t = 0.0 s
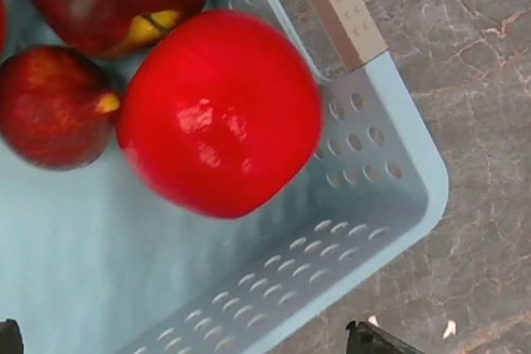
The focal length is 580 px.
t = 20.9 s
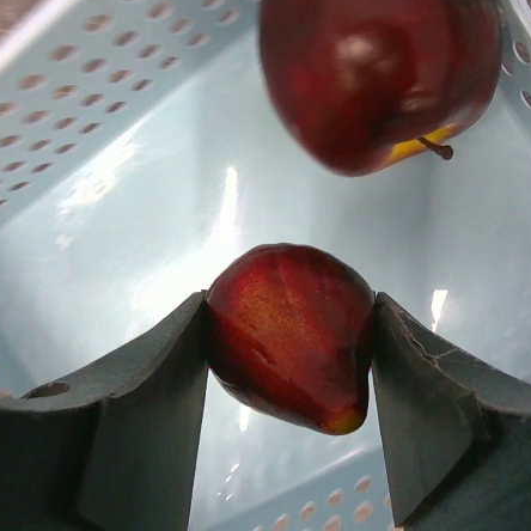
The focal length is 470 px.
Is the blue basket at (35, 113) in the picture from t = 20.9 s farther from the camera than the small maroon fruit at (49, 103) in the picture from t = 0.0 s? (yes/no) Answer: no
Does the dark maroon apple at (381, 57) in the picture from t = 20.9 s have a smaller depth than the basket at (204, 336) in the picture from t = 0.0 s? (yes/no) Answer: yes
